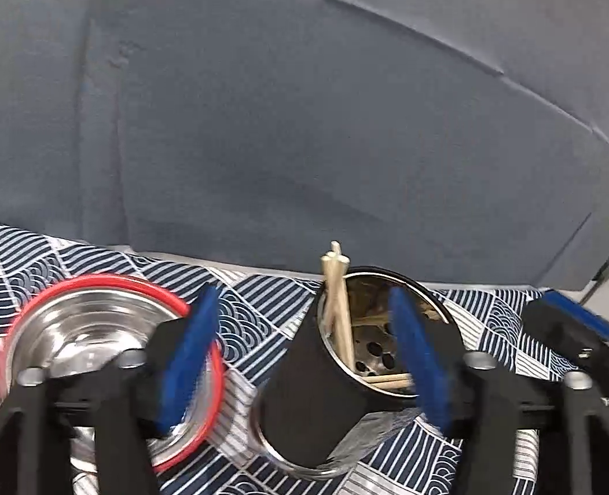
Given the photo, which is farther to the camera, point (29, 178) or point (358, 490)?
point (29, 178)

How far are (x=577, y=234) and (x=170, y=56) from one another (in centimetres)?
68.3

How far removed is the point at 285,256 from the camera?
0.423 m

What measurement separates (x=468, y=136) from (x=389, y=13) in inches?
6.39

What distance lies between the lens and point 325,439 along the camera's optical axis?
206 mm

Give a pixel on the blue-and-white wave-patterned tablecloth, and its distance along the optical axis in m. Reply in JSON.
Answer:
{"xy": [247, 322], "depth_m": 0.374}

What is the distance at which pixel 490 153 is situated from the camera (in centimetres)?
36.3

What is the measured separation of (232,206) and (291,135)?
9.9 centimetres

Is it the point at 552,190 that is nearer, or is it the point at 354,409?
the point at 354,409

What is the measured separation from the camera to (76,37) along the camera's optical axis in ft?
0.718

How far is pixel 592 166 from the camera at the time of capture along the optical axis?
40.7 cm

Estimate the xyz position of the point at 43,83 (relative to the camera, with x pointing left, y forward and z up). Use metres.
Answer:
(0.245, 0.238, 0.143)

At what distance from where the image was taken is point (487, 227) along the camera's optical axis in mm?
451

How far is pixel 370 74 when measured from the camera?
0.285 m

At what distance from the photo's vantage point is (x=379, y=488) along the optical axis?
0.269 m

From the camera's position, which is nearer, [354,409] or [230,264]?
[354,409]

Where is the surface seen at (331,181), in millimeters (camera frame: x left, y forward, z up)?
(-28, 360, 67)

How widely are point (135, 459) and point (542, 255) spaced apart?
2.148 feet
